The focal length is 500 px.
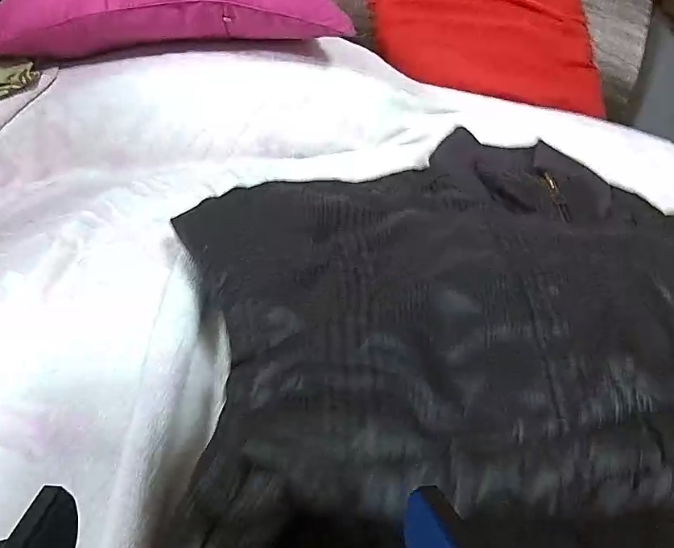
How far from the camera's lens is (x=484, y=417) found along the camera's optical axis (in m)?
0.172

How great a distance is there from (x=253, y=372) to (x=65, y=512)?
0.339ft

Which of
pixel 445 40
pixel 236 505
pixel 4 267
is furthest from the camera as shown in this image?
pixel 445 40

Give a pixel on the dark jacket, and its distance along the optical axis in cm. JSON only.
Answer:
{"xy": [522, 355], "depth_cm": 18.7}

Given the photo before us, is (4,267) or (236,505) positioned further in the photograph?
(4,267)

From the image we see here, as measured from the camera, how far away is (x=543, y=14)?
68.6 centimetres

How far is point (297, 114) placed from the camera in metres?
0.468

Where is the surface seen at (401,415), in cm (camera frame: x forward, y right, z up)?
(16.9, 2.4, -4.9)

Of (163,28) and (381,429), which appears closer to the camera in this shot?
(381,429)

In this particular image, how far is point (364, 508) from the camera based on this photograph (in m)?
0.151

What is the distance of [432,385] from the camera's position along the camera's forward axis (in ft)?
0.585

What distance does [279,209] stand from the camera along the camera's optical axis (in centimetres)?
26.8

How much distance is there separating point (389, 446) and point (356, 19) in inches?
31.98

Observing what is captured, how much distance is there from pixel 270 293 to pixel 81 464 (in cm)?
11.4

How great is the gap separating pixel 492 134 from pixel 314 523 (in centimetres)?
46.9

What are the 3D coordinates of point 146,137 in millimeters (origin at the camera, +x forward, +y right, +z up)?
(454, -182, 142)

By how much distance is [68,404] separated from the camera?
0.681ft

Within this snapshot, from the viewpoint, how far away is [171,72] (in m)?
0.458
